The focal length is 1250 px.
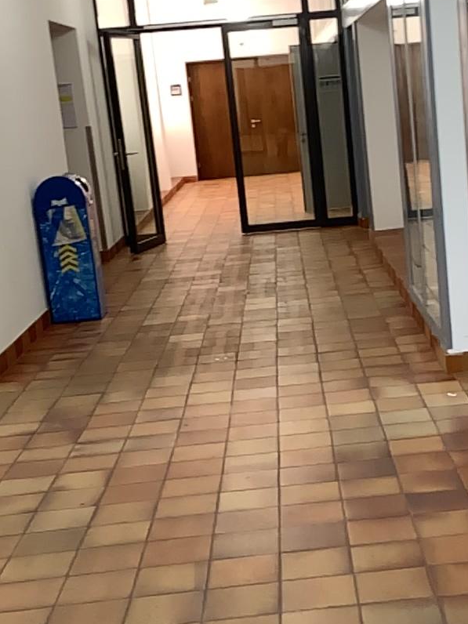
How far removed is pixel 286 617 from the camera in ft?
12.6

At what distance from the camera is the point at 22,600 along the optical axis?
165 inches

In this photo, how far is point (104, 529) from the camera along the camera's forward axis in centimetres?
478

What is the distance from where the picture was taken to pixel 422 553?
4.24 meters

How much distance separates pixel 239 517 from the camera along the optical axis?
475 cm
